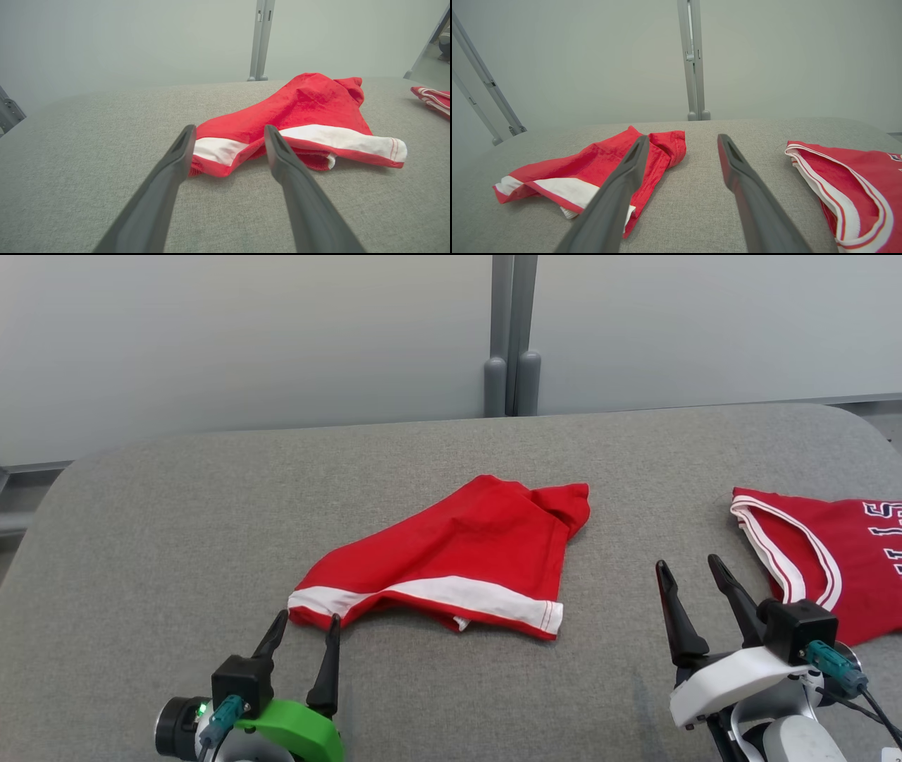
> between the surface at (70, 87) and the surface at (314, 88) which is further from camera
The surface at (70, 87).
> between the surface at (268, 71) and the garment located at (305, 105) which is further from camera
The surface at (268, 71).
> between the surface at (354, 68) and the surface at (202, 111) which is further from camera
The surface at (354, 68).
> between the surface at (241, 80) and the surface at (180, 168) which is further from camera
The surface at (241, 80).
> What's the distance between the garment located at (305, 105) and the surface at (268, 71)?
55.5 centimeters.
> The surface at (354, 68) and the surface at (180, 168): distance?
105.9 centimeters.
